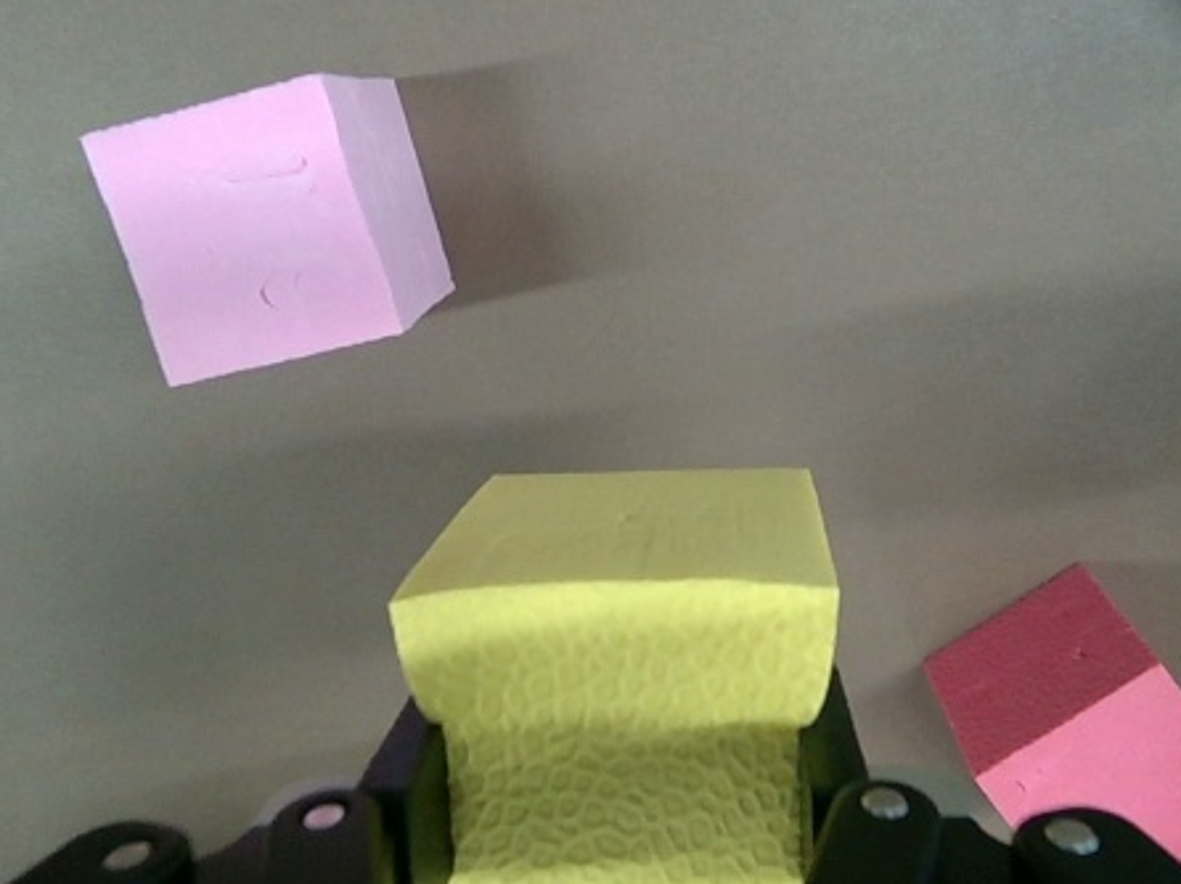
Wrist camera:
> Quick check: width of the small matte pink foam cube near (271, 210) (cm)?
about 7.6 cm
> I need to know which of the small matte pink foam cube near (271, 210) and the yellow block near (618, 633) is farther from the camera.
the small matte pink foam cube
